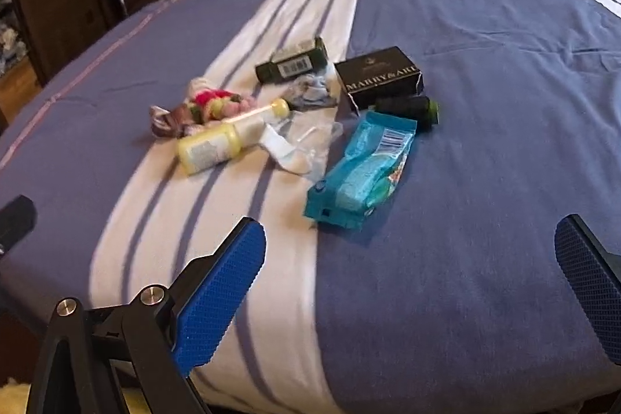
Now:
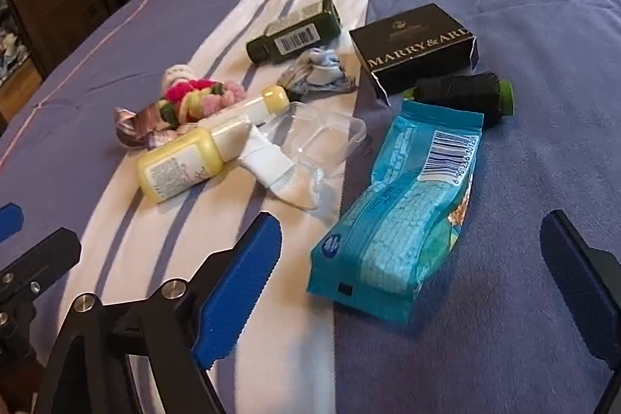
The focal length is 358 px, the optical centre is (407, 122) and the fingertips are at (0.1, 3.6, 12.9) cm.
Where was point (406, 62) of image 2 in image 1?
[372, 87]
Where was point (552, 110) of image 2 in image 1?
[467, 121]
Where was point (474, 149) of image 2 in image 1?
[408, 140]
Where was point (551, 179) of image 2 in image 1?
[458, 161]
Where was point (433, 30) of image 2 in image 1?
[393, 66]
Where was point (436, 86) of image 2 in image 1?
[388, 103]
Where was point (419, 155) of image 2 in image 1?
[374, 142]
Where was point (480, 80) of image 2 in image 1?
[417, 100]
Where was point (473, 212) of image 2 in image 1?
[405, 177]
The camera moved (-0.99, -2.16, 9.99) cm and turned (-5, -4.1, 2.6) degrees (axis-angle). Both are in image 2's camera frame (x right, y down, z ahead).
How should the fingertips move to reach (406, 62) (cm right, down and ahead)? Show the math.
In image 1: (372, 87)
Lens distortion: small
With the camera's turn undone = (372, 87) rotated by (5, 4.1, -2.6) degrees = (395, 56)
Parallax in x = 395 - 406 = -11 px
Pixels from centre = 395 - 407 = -12 px
Depth = (focal length * move right - pixels from centre * move ahead) / parallax = (358 * (-0.99) - (-12) * 9.99) / (-11) = (-354.42 - (-119.88)) / (-11) = -234.54 / (-11) = 21.3 cm
Right of the camera = (x - centre x) * depth / focal length = (406 - 407) * 21.3 / 358 = -0.1 cm
Down from the camera = (y - centre y) * depth / focal length = (62 - 122) * 21.3 / 358 = -3.6 cm
Offset = (right, down, depth) - fingertips = (-0.1, -3.6, 21.3) - (0.1, 3.6, 12.9) = (-0.2, -7.2, 8.4) cm
Between the fingers? no
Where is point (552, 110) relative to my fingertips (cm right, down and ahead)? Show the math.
In image 1: (467, 121)
Lens distortion: too large to triangulate
Depth ~ 18.2 cm
Right of the camera ~ 7.8 cm
Down from the camera ~ -0.7 cm
Offset = (right, down, depth) - fingertips = (7.8, -0.7, 18.2) - (0.1, 3.6, 12.9) = (7.7, -4.3, 5.3) cm
Between the fingers? no
